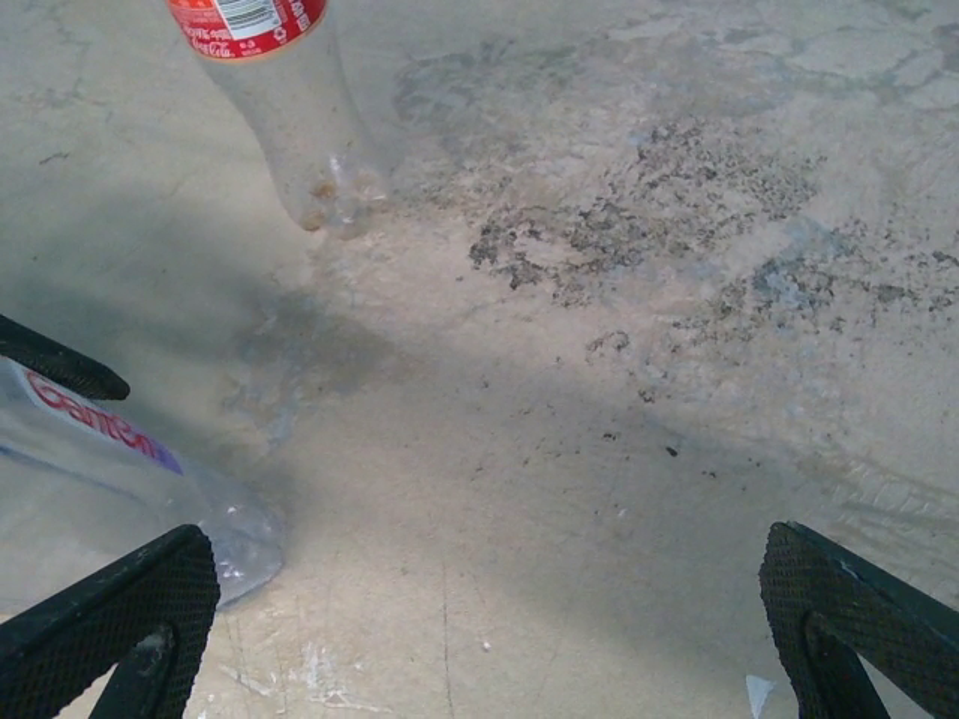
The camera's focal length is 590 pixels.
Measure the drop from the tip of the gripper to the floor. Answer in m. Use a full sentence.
To bring its tips level with the floor, the hand must descend 0.151m.
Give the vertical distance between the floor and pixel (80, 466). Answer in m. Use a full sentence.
Relative to the floor, the height of pixel (80, 466) is 0.113m.
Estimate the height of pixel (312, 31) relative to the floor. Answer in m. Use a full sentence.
Pixel (312, 31) is 0.115m above the floor.
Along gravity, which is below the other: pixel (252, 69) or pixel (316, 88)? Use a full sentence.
The one that's lower is pixel (316, 88).
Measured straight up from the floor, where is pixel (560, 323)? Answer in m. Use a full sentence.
Pixel (560, 323) is 0.000m above the floor.
